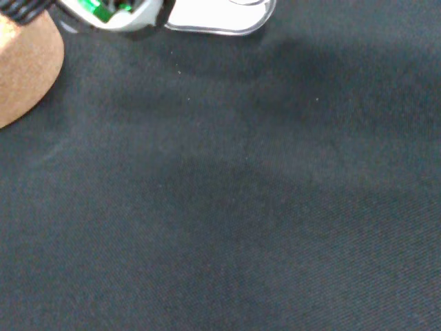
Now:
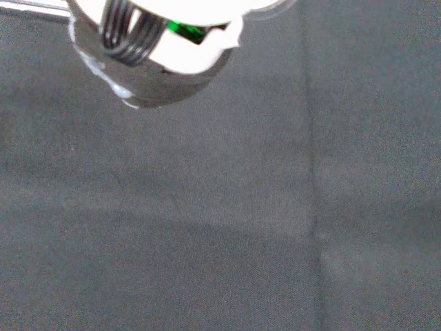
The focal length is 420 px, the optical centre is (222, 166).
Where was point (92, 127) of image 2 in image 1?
[211, 43]
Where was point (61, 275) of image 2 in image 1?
[150, 254]
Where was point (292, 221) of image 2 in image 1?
out of view
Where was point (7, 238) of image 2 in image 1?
[80, 192]
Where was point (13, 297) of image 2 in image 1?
[75, 282]
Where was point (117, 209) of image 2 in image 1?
[242, 160]
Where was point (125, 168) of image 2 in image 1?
[257, 99]
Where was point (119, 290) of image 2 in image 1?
[241, 292]
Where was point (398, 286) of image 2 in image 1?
out of view
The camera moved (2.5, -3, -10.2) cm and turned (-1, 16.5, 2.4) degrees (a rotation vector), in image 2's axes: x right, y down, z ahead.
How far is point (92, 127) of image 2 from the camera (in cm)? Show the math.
Same point in image 1: (211, 43)
Lens distortion: small
Without the rotation = (211, 43) rotated by (1, -16.5, -2.4) degrees = (79, 31)
Disparity in y = 31 − 127 = -96 px
Pixels from centre = 31 − 166 = -135 px
Depth = (focal length × move down − pixels from centre × move ahead) ÷ disparity = (420 × (-3) − (-135) × (-10.2)) ÷ (-96) = (-1260 − 1377) ÷ (-96) = -2637 ÷ (-96) = 27.5 cm
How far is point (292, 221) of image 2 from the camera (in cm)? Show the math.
Same point in image 1: out of view, so can't triangulate
Depth by eye ≈ 25.9 cm
